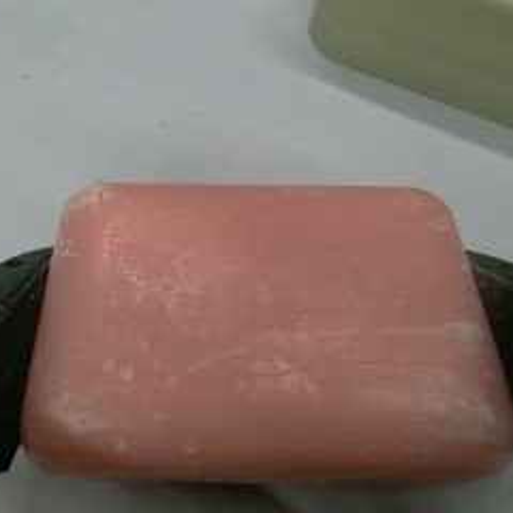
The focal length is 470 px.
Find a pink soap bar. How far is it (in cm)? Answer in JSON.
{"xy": [266, 349], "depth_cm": 6.9}
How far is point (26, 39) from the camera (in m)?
0.16
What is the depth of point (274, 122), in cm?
14.0
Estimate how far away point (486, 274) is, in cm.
8.1
